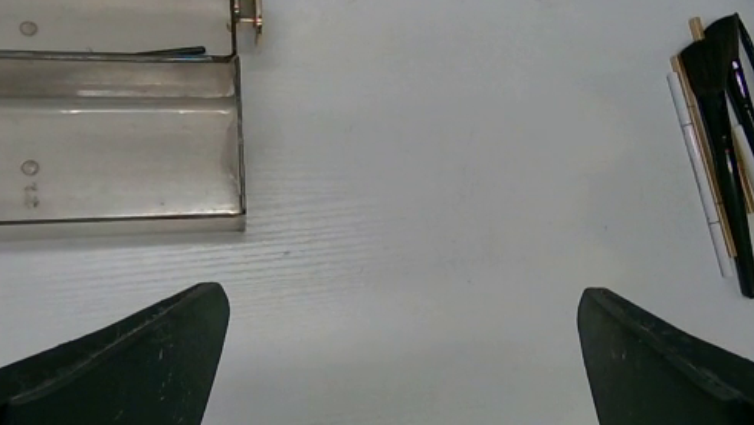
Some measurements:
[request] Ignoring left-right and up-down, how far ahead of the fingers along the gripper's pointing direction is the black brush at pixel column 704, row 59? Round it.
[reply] Around 11 inches.
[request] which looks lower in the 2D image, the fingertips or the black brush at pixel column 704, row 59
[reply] The fingertips.
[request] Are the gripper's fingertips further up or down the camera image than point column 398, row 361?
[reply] Up.
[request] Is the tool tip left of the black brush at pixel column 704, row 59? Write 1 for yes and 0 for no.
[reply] 1
